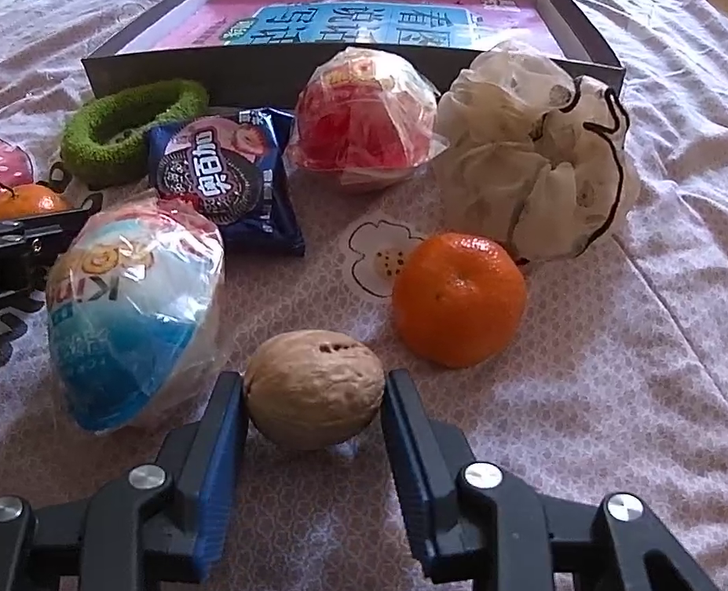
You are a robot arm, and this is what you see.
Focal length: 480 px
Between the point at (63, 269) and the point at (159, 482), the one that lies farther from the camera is the point at (63, 269).
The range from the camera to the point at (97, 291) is 100 millimetres.
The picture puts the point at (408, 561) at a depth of 105 millimetres.
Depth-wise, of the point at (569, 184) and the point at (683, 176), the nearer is the point at (569, 184).
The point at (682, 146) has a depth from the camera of 213 millimetres.
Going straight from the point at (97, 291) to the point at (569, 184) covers 147 millimetres.
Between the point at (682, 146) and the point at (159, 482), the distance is 276 millimetres.
